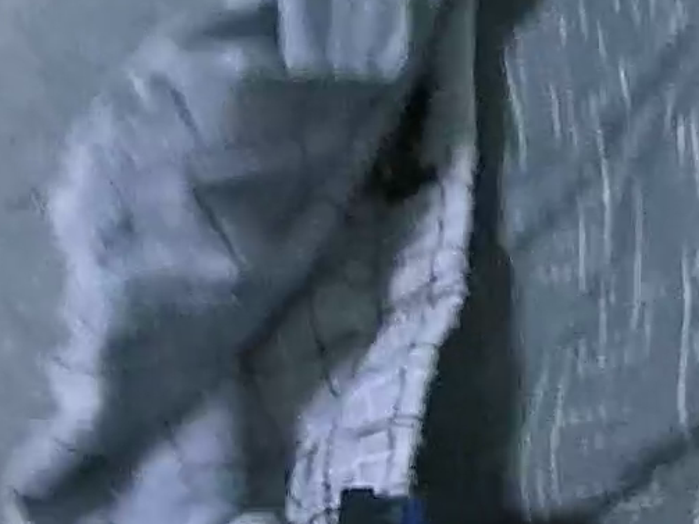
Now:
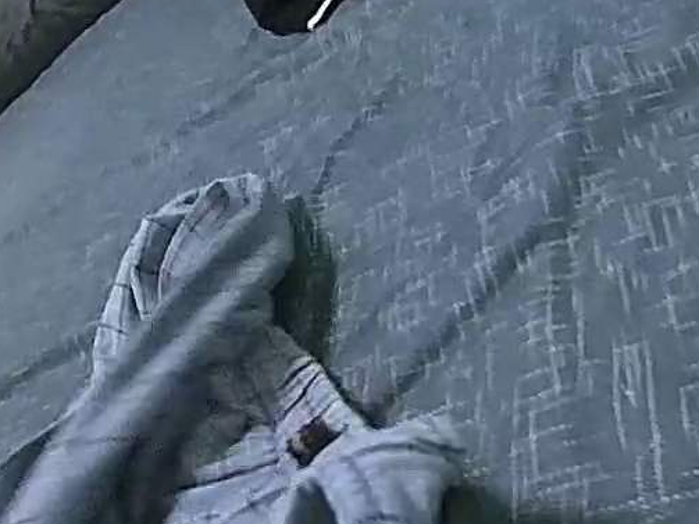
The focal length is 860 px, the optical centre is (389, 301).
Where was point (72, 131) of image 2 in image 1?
out of view
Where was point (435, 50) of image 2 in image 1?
out of view
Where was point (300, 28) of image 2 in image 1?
out of view
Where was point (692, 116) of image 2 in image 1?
out of view
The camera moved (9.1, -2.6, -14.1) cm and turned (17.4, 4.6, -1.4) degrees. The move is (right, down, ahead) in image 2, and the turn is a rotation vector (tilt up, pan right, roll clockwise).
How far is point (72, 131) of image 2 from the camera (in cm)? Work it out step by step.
In image 1: out of view, so can't triangulate
Depth ≈ 71.1 cm
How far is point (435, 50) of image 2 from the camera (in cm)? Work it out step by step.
In image 1: out of view, so can't triangulate
Depth ≈ 39.4 cm
